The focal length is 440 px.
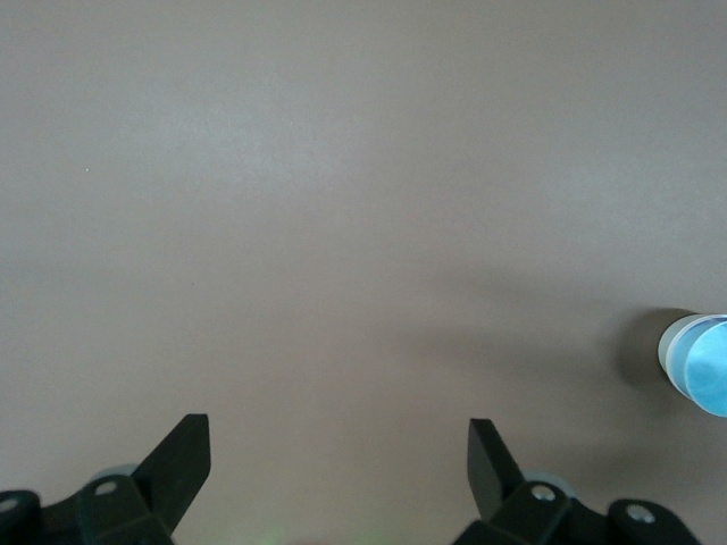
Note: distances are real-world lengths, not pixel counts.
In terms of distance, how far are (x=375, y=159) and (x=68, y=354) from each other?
1.711ft

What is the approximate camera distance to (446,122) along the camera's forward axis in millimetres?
565

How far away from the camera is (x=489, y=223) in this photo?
58.3 centimetres

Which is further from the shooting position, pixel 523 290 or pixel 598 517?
pixel 523 290

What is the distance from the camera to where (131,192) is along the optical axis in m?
0.594

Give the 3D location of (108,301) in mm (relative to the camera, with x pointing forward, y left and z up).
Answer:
(619, 366, -34)

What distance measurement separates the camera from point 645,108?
0.554 m

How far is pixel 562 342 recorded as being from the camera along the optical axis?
60.4 centimetres

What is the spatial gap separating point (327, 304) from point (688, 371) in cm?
47.0

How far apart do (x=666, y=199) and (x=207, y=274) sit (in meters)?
0.621

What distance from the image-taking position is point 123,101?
57.5 centimetres

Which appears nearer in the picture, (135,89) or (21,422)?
(135,89)

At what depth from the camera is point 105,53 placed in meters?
0.566

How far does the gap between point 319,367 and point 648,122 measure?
1.769 ft

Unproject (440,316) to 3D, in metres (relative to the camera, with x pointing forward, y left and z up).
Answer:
(0.605, -0.100, -0.053)

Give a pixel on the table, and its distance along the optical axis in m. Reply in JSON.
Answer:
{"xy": [341, 453], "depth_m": 0.640}

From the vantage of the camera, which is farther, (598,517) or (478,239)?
(478,239)

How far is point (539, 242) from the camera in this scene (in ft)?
1.919
